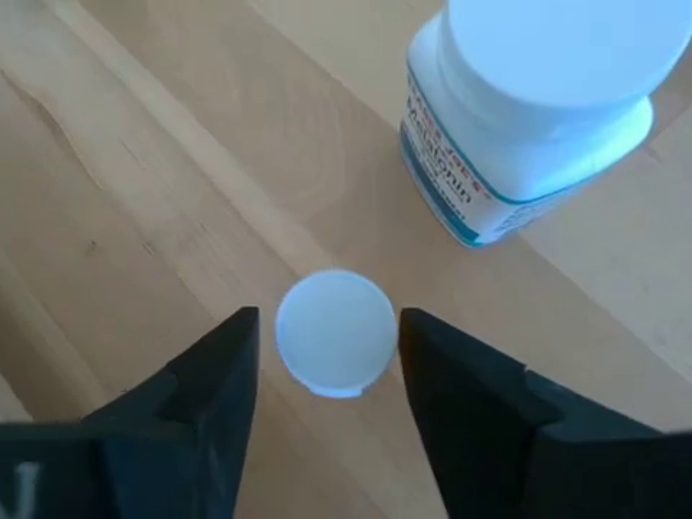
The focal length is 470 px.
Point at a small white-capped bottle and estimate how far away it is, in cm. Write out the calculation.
Location: (333, 335)
Opposite edges: (336, 268), (336, 397)
Size in the image = 397 - 268 = 129 px
Real size ~ 2.7 cm
Depth = focal length * real size / size in the image = 470 * 2.7 / 129 = 9.8 cm
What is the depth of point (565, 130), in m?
0.09
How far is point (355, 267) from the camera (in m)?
0.16
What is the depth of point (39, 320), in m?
0.18
